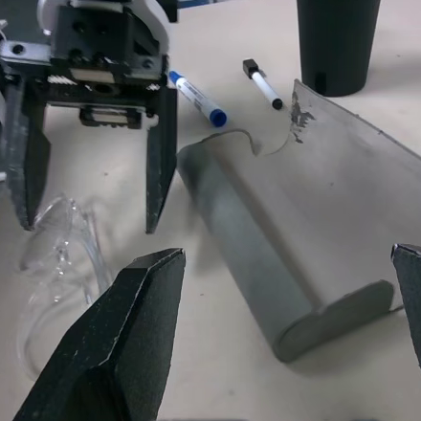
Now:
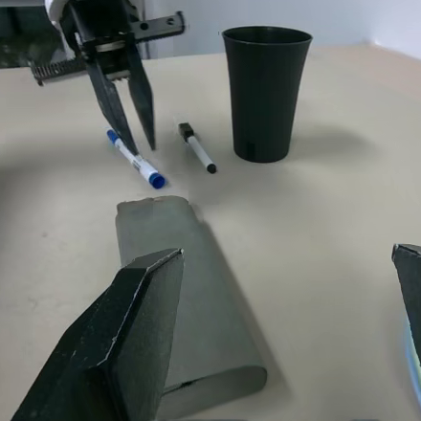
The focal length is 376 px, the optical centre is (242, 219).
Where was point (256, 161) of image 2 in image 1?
[327, 95]
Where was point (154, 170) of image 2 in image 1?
[216, 107]
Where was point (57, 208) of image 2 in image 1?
[119, 148]
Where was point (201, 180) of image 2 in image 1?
[265, 116]
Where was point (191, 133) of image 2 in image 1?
[256, 69]
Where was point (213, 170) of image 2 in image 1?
[279, 106]
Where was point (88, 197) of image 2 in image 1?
hidden
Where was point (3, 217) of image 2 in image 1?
[68, 158]
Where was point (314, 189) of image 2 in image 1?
[394, 123]
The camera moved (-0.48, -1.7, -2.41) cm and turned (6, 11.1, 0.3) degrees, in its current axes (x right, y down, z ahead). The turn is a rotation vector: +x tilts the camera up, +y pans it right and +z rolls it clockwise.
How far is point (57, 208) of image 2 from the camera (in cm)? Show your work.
Same point in image 1: (119, 148)
Lens distortion: small
With the camera's turn undone = (119, 148) rotated by (-6, -11.1, -0.3) degrees = (34, 185)
Disparity in x = 34 − 57 = -23 px
Pixels from centre = 34 − 242 = -208 px
Depth = (focal length × move right − pixels from centre × move ahead) ÷ disparity = (376 × (-0.48) − (-208) × (-2.41)) ÷ (-23) = (-180.48 − 501.28) ÷ (-23) = -681.76 ÷ (-23) = 29.6 cm
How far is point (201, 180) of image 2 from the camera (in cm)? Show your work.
Same point in image 1: (265, 116)
Lens distortion: small
With the camera's turn undone = (265, 116) rotated by (-6, -11.1, -0.3) degrees = (192, 157)
Disparity in y = 157 − 180 = -23 px
Pixels from centre = 157 − 219 = -62 px
Depth = (focal length × move down − pixels from centre × move ahead) ÷ disparity = (376 × (-1.7) − (-62) × (-2.41)) ÷ (-23) = (-639.2 − 149.42) ÷ (-23) = -788.62 ÷ (-23) = 34.3 cm
